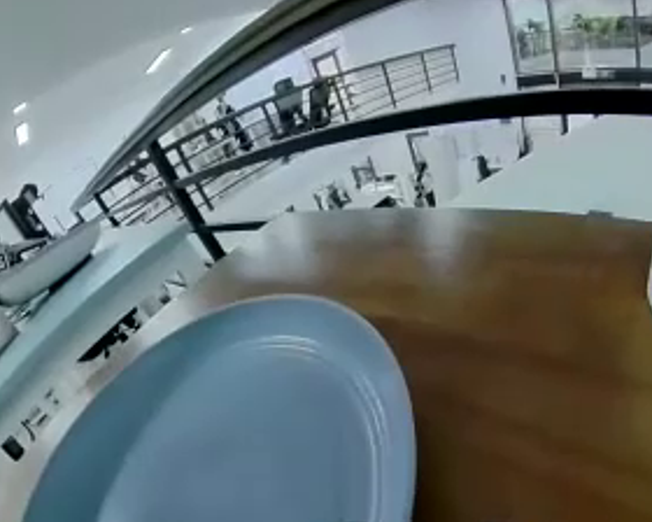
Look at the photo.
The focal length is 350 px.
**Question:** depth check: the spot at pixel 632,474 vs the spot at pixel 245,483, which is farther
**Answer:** the spot at pixel 245,483

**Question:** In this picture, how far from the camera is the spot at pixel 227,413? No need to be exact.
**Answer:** 7 inches

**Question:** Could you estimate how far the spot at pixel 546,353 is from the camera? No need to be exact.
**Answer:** 6 inches

